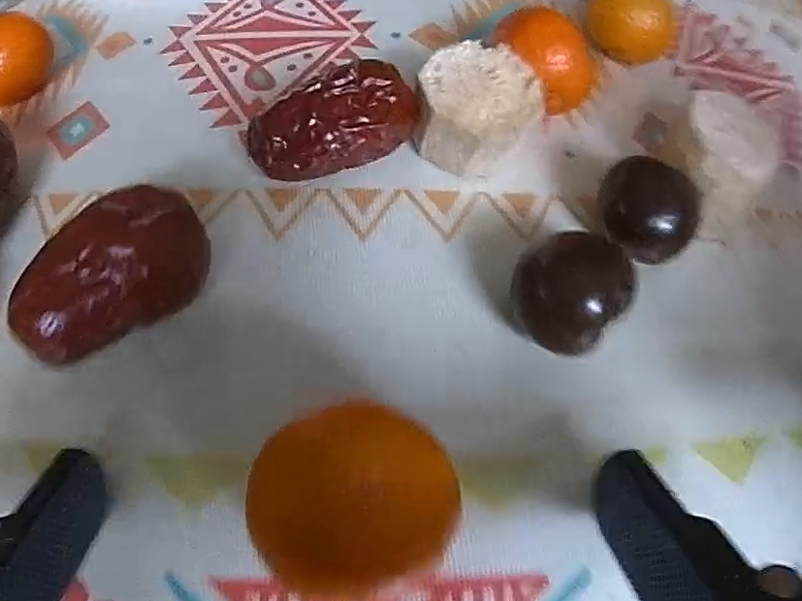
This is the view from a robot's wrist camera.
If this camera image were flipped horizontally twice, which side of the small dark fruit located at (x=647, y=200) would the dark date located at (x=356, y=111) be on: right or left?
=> Left
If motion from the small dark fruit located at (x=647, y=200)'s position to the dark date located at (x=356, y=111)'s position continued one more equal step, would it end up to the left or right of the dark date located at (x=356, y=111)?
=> Left
